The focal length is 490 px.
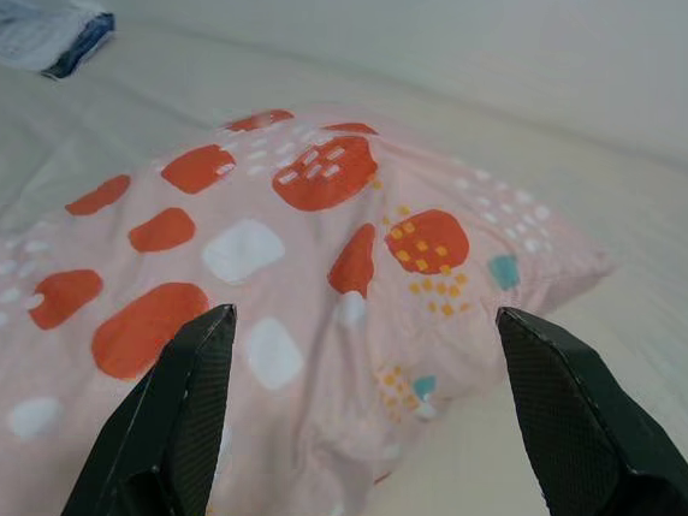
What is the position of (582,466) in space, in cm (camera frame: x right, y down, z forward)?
(3.7, 3.3, 7.8)

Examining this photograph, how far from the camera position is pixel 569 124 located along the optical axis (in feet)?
2.98

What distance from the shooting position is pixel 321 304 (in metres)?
0.33

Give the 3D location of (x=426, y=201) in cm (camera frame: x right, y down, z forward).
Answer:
(7.0, -4.8, 41.9)

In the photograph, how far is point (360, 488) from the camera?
0.30 m

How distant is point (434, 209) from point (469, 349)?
118mm

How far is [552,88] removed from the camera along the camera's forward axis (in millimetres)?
862

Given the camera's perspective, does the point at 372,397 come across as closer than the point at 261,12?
Yes

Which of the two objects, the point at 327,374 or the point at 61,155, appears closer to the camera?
the point at 327,374

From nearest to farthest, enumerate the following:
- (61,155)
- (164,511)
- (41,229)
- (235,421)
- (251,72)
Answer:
(164,511), (235,421), (41,229), (61,155), (251,72)

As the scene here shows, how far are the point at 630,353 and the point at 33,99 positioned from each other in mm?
914

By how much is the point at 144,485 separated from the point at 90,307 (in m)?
0.28

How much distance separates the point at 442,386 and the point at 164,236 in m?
0.23

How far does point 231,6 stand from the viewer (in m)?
0.84

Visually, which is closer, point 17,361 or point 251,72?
point 17,361

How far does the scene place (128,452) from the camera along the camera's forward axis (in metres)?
0.07

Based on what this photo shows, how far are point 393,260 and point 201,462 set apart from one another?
0.977 feet

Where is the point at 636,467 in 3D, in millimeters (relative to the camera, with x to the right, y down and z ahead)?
(40, 28, 67)

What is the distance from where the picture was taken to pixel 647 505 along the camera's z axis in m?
0.07

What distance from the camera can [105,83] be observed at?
780 millimetres

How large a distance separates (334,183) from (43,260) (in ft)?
0.72

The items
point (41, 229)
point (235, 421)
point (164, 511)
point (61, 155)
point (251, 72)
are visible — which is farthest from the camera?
point (251, 72)

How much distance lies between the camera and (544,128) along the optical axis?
0.91 m
